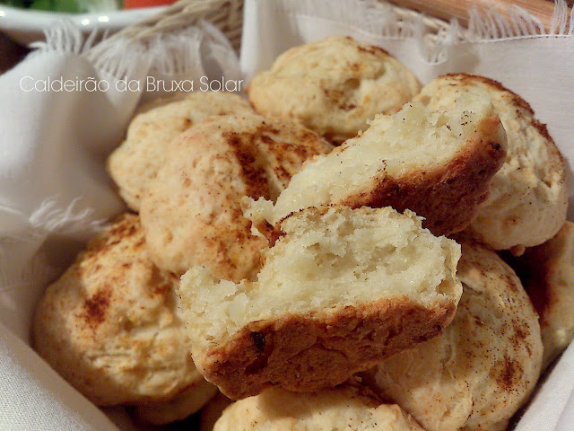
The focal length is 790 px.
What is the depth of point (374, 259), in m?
0.181
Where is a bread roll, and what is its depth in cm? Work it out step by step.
Location: (322, 301)
Edges: (193, 349), (456, 252)
Apparent span = sqrt((456 - 193)^2 + (349 - 252)^2) = 280 px
Actual span: about 6.2 cm
Distance from the camera = focal length * actual span / apparent span = 790 * 6.2 / 280 = 17.5 cm
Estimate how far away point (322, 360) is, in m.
0.181
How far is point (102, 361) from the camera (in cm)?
22.1
